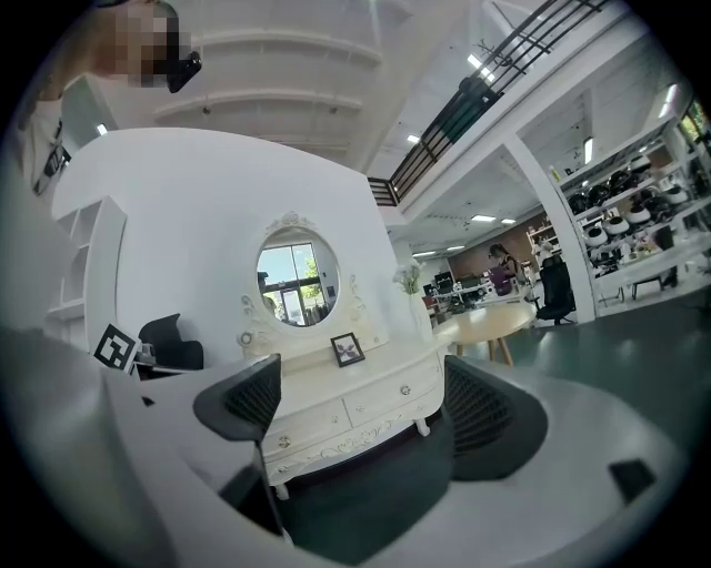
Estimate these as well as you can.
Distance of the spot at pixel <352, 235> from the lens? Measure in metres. approximately 1.114 metres
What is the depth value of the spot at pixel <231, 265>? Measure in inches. approximately 30.1 inches
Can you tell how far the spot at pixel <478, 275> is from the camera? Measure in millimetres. approximately 4946 millimetres
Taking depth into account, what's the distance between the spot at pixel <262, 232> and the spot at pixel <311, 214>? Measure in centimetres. approximately 32.8 centimetres
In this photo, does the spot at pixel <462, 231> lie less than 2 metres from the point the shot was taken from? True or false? false
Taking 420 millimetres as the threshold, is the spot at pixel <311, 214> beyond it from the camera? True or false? true
